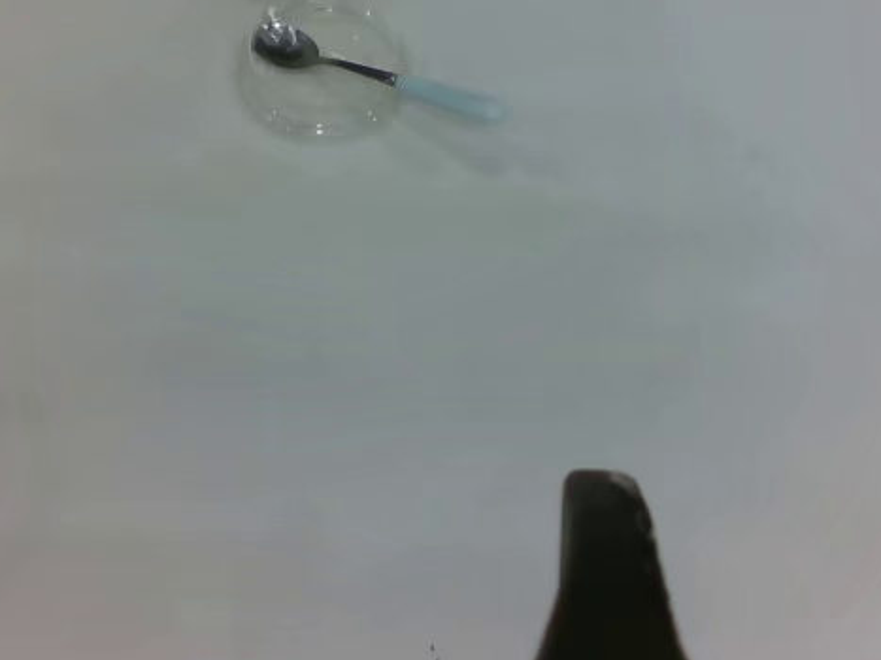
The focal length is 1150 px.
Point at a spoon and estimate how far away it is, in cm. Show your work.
Pixel: (278, 42)
Edges: (256, 35), (495, 122)
Apparent span = √((495 − 256)² + (122 − 35)²) = 254 px
Actual span ≈ 12.9 cm
Depth = focal length × actual span / apparent span = 1150 × 12.9 / 254 = 58.4 cm
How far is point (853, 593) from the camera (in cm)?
45.5
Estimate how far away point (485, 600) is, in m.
0.449
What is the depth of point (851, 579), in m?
0.458
